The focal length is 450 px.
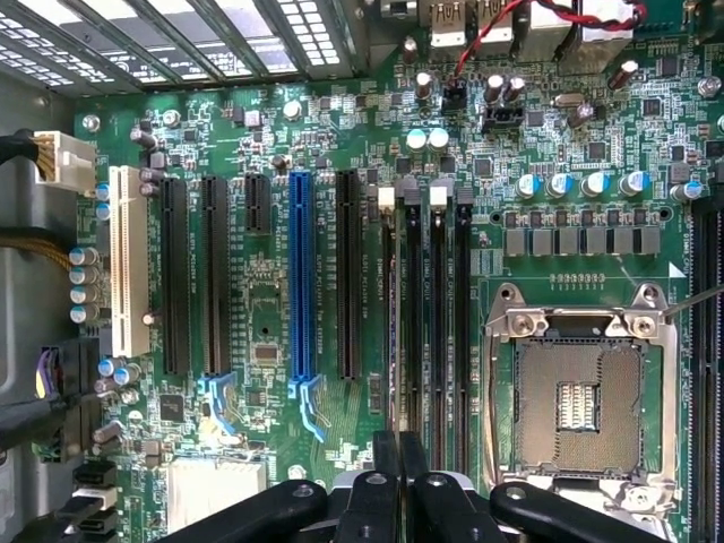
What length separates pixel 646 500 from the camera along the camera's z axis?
0.180 m

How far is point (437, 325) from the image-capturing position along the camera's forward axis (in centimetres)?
19.1

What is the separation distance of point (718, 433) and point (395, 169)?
171mm

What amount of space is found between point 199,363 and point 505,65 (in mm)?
191

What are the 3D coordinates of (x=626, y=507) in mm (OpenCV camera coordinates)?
(108, 94, 180)

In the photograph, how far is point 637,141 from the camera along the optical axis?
0.181m

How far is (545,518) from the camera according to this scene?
0.281 feet

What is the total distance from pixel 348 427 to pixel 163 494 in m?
0.100

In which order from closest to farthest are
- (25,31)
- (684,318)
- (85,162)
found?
(25,31), (684,318), (85,162)

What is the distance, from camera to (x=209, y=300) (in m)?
0.202

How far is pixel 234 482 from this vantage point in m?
0.200

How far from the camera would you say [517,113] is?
182mm

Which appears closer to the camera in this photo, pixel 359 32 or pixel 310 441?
pixel 359 32

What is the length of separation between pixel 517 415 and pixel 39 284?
0.222 m

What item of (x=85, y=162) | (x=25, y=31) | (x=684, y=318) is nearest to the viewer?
(x=25, y=31)

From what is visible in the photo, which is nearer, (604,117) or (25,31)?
(25,31)

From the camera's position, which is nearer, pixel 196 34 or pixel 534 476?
pixel 196 34

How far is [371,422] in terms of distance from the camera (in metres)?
0.199

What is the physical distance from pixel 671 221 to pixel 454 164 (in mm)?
91

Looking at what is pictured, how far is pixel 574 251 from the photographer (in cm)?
18.1

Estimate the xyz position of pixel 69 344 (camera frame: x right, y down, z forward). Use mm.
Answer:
(-132, 31, 199)

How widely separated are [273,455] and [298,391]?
0.040 m

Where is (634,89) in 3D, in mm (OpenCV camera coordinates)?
(112, -77, 181)
